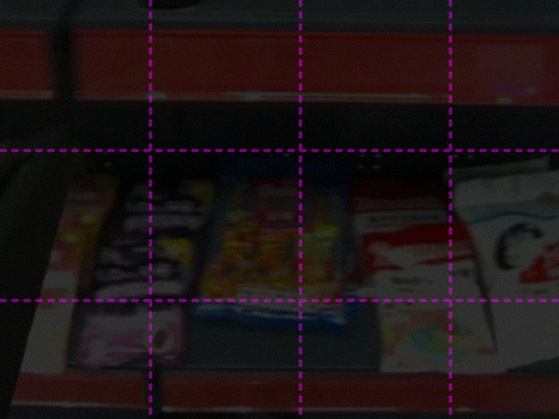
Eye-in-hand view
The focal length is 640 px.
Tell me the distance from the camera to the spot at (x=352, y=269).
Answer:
709 millimeters.
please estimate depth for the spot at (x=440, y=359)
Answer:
656 millimeters.
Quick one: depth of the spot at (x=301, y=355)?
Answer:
657 millimeters.
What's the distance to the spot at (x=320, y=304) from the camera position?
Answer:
669 millimeters.
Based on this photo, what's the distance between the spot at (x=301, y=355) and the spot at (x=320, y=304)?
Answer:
55 millimeters.
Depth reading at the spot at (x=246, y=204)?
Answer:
743 millimeters.
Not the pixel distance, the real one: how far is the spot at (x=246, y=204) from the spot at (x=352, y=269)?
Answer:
142 millimeters.
